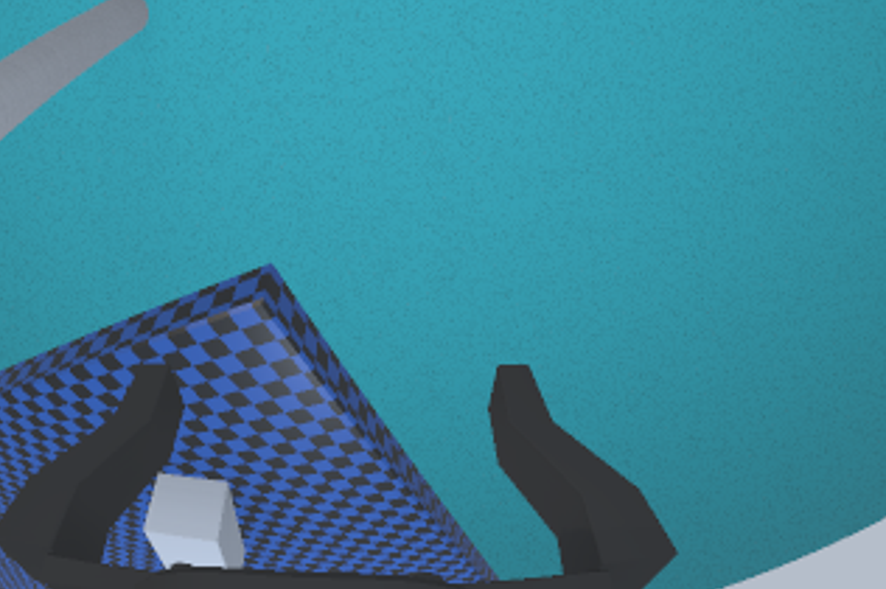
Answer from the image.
left or right of the gripper, the block?
The block? left.
How far left or right should I steer the arm to line up with point (135, 523)?
7.4 inches to the left or so.
Figure out whether point (222, 410) lies left or right of the hand.
For point (222, 410), it's left.
How far left/right must the TCP travel to sit in line with point (222, 430)?
It comes to 3.1 inches to the left.
How far does the arm still need to advance before the fingertips are even with point (222, 430)?
I'd say 4.3 inches.
